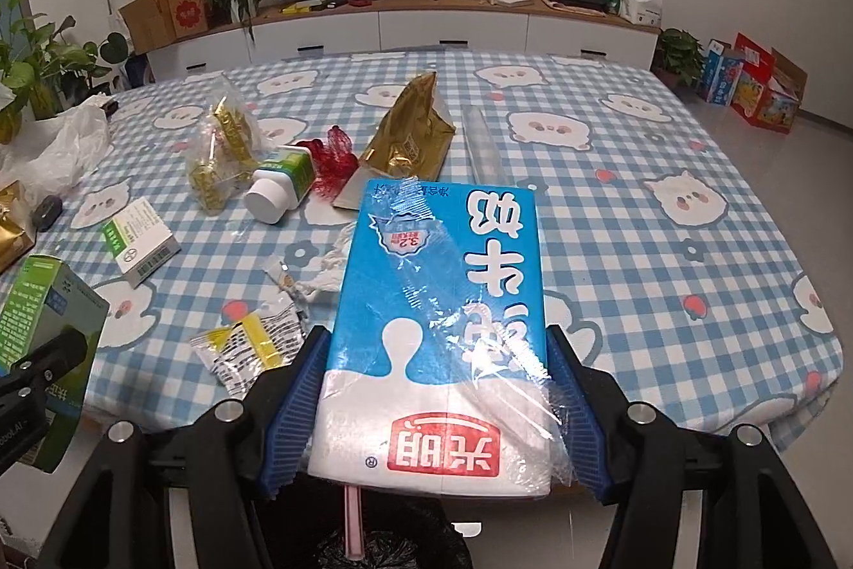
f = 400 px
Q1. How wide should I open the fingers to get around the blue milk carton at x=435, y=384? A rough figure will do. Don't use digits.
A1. sixty-one millimetres

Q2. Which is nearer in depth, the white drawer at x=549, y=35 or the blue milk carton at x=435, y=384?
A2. the blue milk carton

